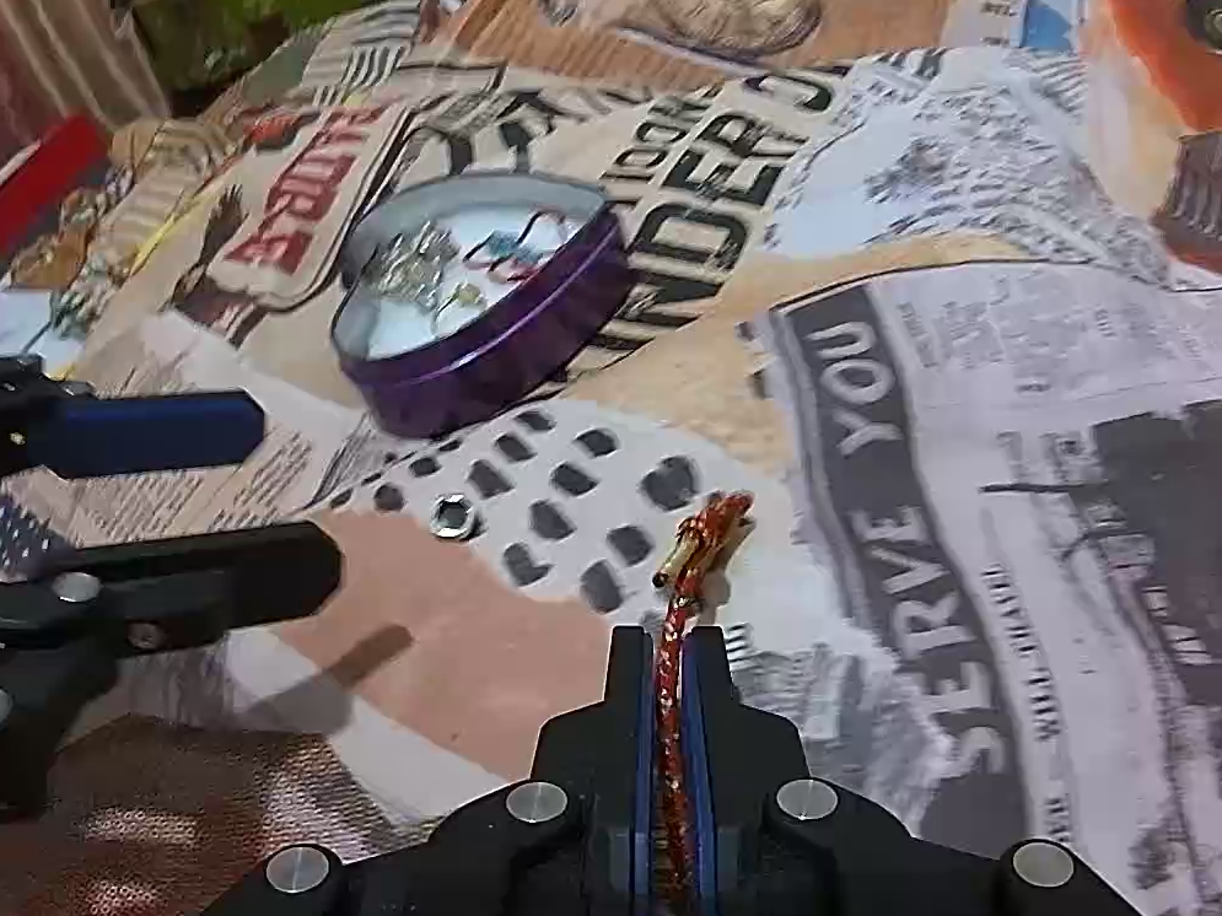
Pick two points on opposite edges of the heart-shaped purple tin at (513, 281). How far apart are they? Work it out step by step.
Real size ≈ 9.9 cm
Endpoints: (332, 342), (625, 245)
Size in pixels = √((625 − 332)² + (342 − 245)²) = 309 px
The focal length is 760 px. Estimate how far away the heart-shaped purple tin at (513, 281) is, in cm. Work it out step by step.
Distance = focal length × real size / size in pixels = 760 × 9.9 / 309 = 24.3 cm
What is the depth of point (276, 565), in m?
0.118
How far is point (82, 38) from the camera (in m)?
1.143
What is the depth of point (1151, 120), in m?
0.323
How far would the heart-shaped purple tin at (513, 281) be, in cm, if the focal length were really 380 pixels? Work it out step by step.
Distance = focal length × real size / size in pixels = 380 × 9.9 / 309 = 12.2 cm
